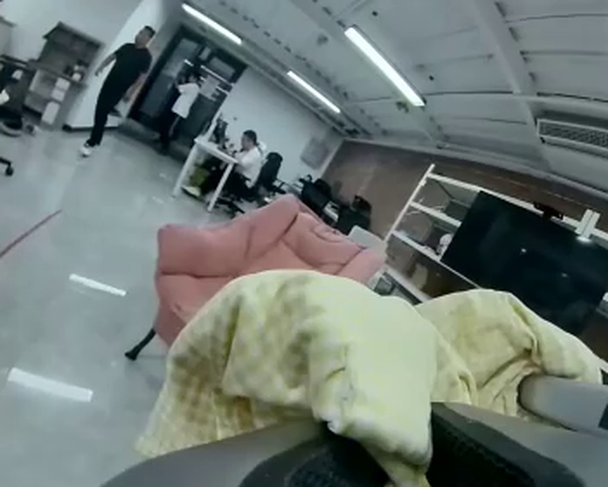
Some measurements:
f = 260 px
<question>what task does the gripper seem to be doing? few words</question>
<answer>handling a checkered cloth</answer>
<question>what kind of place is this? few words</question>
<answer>an open office or lab space</answer>
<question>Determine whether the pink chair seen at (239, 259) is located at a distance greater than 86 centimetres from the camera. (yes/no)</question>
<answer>Yes.</answer>
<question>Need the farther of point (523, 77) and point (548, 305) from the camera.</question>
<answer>Point (523, 77).</answer>
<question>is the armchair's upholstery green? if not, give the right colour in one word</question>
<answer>pink</answer>
